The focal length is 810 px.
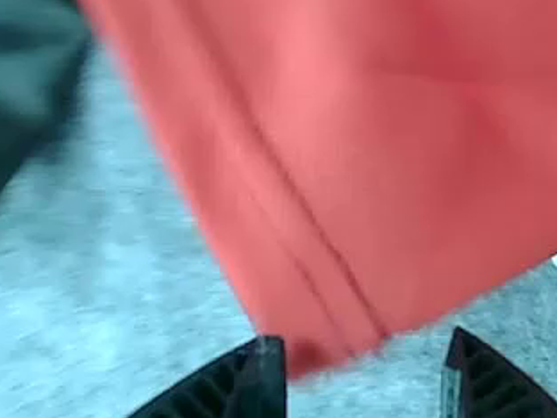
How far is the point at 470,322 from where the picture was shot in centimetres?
19.4

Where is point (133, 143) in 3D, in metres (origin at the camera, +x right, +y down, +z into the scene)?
(-0.035, -0.016, 0.200)

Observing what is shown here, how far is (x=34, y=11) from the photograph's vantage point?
0.593ft

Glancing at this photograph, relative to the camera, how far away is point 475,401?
0.114 m

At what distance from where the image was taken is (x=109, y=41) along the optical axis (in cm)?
19.1

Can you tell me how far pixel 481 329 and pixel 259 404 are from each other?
0.089 meters

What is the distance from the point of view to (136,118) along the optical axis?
0.653 feet

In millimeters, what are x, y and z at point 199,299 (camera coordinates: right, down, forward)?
(-20, 23, 204)

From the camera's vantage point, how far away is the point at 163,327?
207 mm

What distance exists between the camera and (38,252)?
0.210m

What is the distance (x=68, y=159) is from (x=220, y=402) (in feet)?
0.347

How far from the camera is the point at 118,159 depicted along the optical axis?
0.202m

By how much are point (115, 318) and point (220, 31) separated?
0.080 metres

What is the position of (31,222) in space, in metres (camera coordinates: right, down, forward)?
(-0.062, 0.003, 0.209)

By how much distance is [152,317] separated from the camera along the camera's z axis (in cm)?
20.7

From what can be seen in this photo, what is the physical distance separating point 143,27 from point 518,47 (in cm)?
8.0

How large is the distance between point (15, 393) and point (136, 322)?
40 mm

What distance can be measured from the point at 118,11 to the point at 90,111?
2.9cm
